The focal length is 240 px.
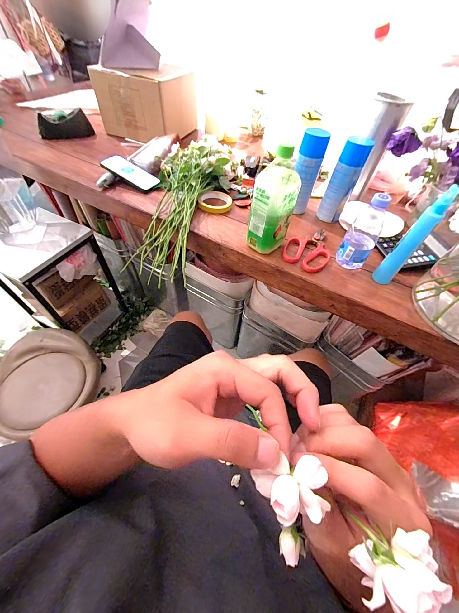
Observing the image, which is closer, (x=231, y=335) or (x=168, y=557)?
(x=168, y=557)

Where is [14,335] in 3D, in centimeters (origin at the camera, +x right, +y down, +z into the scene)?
(-112.6, 15.1, 124.1)

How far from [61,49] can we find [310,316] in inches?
93.93

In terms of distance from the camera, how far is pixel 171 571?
0.718 ft

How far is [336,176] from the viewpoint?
602 mm

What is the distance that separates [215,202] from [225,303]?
412mm

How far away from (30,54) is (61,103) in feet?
2.721

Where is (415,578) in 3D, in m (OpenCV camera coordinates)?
(0.086, 0.126, 0.110)

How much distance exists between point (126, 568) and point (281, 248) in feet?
1.875

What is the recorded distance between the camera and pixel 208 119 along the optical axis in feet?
3.273

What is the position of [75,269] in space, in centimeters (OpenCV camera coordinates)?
(-59.0, -14.1, 91.0)

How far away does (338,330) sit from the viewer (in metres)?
0.792

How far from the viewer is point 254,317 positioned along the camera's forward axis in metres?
0.911

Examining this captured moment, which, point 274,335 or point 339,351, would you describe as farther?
point 274,335

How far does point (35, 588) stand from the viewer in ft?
0.570

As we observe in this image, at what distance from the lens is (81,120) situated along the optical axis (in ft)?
2.946

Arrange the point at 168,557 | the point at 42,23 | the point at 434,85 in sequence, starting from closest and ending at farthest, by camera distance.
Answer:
the point at 168,557
the point at 434,85
the point at 42,23

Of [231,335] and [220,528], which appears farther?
[231,335]

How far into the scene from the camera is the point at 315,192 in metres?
0.787

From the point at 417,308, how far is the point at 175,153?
0.807 metres

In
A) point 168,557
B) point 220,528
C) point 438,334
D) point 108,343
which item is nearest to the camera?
point 168,557

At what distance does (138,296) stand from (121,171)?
2.515ft

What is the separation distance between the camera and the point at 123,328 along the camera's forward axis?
128.8 cm
